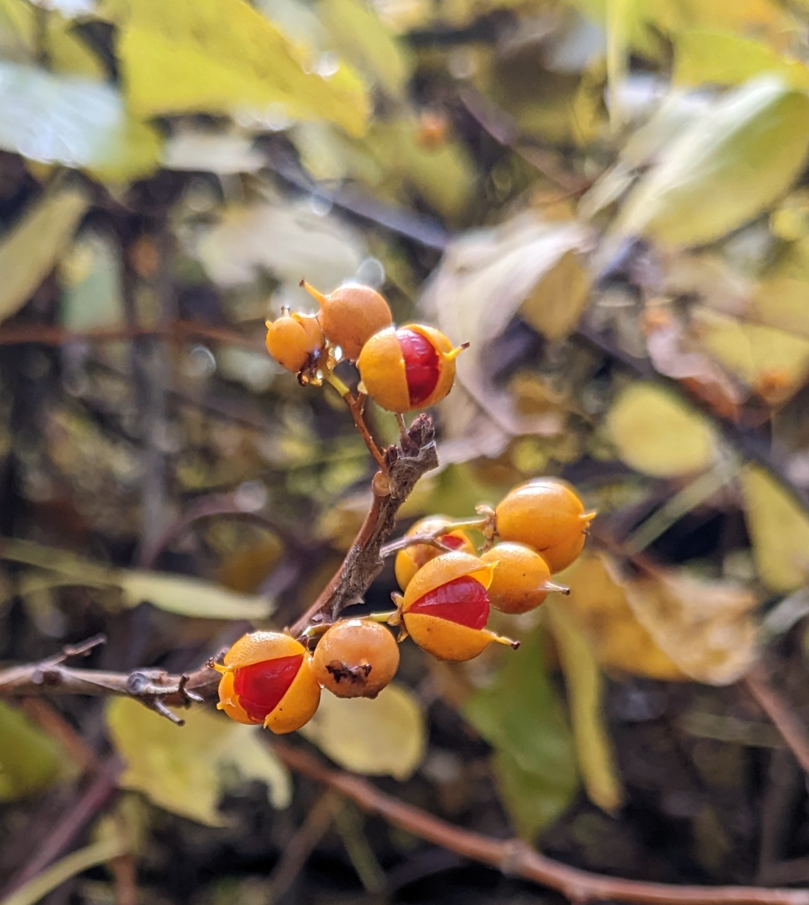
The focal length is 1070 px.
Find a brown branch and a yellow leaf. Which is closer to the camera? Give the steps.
Brown branch: at (377, 525), depth ≈ 7.9 cm
Yellow leaf: at (586, 708), depth ≈ 15.3 cm
Depths: 7.9 < 15.3
Answer: brown branch
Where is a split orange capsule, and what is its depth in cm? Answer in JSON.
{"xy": [450, 607], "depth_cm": 7.9}
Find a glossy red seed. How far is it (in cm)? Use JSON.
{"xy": [418, 364], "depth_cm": 8.1}
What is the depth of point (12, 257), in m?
0.147
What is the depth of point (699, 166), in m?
0.142
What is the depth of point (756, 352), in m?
0.188
